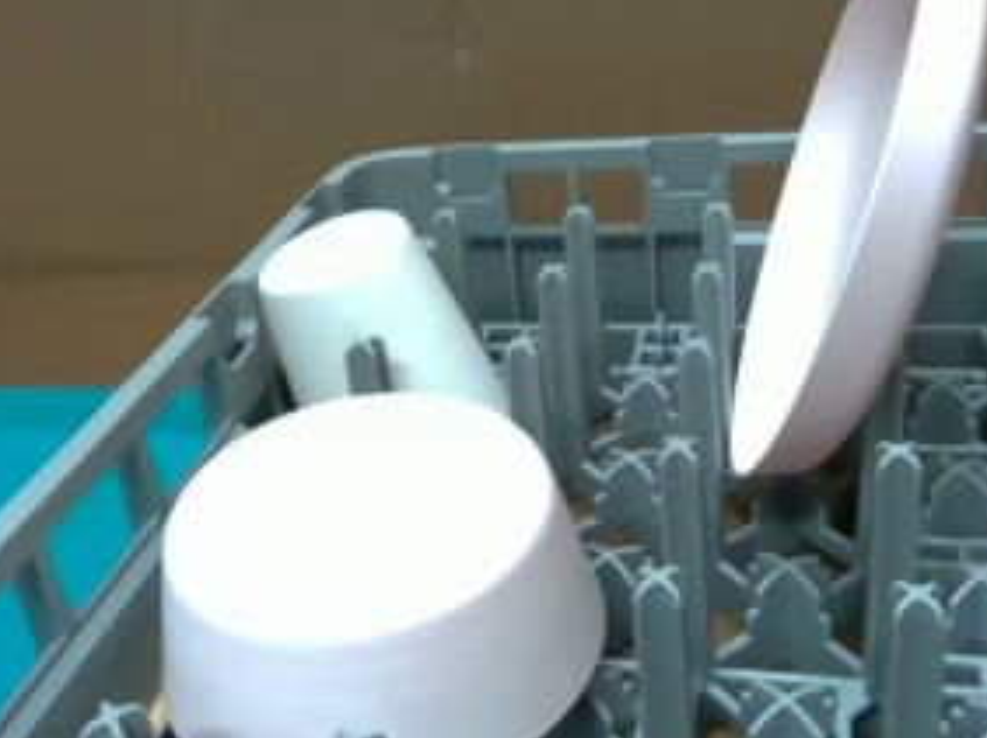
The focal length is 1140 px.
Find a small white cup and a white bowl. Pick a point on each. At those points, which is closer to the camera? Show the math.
Small white cup: at (348, 281), depth ~ 37.1 cm
White bowl: at (869, 295), depth ~ 26.0 cm
Comparison: 26.0 < 37.1
Closer to the camera: white bowl
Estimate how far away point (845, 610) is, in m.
0.335
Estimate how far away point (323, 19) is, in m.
0.607
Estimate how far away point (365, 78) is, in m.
0.619
